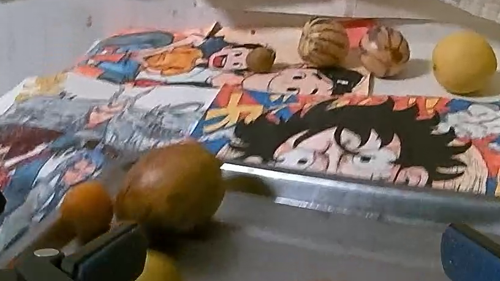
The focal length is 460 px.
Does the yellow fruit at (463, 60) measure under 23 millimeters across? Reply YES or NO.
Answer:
NO
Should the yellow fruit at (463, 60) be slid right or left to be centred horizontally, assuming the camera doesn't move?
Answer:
left
